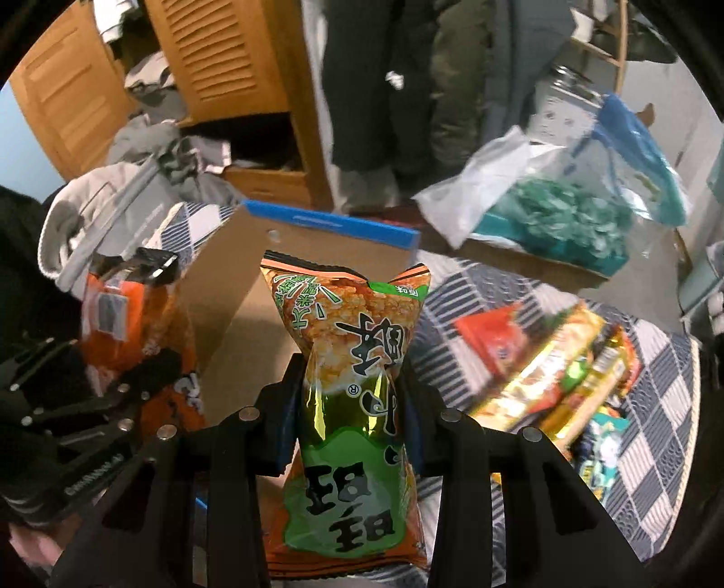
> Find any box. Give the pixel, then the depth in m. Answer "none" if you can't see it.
[235, 290], 0.354 m
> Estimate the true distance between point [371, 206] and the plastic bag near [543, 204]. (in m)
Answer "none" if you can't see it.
approx. 0.515 m
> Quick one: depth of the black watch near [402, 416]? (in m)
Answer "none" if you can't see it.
none
